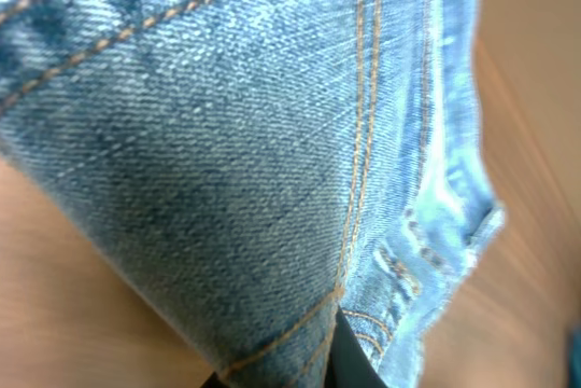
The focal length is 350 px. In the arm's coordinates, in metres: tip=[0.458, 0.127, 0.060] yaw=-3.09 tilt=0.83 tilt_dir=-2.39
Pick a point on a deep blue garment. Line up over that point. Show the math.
Deep blue garment: at (244, 134)
Where the gripper would land: (187, 275)
Offset right in the picture ≈ -0.013 m (as if seen from straight overhead; perspective puts the point's pixel right of the landing spot)
Offset up in the picture ≈ 0.050 m
Picture right, in the arm's axes = (cos(yaw), sin(yaw)) = (cos(-3.09), sin(-3.09)) = (-0.999, -0.052)
Picture up, in the arm's axes = (-sin(yaw), cos(yaw)) = (0.052, -0.999)
Move = offset right × picture right + offset up × picture up = -0.013 × (-0.999, -0.052) + 0.050 × (0.052, -0.999) = (0.016, -0.049) m
Goal = tip + move = (0.458, 0.127) + (0.016, -0.049) = (0.474, 0.078) m
Distance to move = √(0.016² + (-0.049)²) = 0.052 m
Lined up to begin with (within 0.02 m)? 0.052 ≥ 0.02, so no
